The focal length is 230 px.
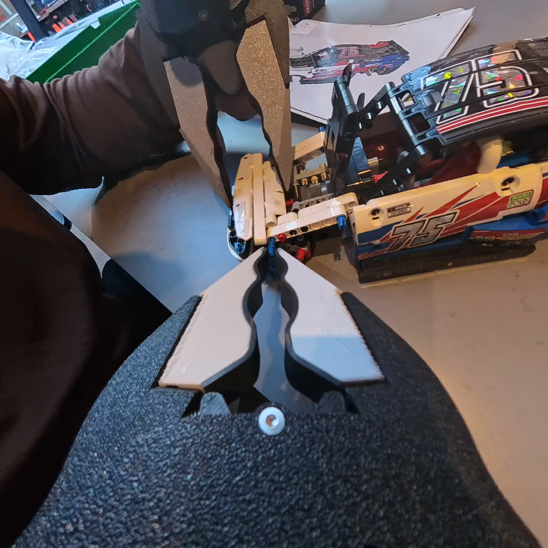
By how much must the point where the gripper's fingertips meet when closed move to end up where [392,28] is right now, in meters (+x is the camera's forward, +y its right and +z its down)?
(0.147, 0.155, -0.306)

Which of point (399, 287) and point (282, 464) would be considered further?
point (399, 287)

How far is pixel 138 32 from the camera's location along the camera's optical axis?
0.223 m

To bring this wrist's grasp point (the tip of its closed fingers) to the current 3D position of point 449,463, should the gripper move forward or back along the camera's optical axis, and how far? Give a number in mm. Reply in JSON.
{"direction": "back", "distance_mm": 104}

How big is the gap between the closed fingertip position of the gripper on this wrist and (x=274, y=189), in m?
0.055

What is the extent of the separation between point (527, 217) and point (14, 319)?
36.2cm

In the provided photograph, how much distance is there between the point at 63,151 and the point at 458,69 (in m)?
0.404

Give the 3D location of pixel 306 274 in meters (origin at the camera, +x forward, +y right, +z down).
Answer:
(0.110, 0.015, 0.000)

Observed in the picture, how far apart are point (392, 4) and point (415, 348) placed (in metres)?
0.484

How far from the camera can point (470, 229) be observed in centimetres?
13.5

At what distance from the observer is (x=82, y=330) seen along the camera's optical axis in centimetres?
22.8

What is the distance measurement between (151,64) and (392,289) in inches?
8.91

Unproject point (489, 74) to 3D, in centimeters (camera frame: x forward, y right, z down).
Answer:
(12.2, 11.4, -10.6)

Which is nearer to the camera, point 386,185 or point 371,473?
point 371,473

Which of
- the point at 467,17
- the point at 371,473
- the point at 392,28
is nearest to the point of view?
the point at 371,473

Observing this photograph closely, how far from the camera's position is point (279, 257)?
4.91 inches

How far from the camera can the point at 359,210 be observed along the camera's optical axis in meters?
0.135

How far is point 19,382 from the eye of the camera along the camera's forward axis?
0.586ft

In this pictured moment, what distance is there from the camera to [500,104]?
0.363 feet

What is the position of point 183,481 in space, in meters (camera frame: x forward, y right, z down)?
(0.043, -0.017, 0.039)

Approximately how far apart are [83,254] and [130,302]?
11.4cm

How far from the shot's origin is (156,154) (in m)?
0.332

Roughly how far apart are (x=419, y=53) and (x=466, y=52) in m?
0.179

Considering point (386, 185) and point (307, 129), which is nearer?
point (386, 185)

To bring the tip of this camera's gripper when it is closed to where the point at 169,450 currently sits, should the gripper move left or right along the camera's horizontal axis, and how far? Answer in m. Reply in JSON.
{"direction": "left", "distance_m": 0.021}

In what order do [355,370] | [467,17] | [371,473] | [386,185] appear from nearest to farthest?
[371,473], [355,370], [386,185], [467,17]

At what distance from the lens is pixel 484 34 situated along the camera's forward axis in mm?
240
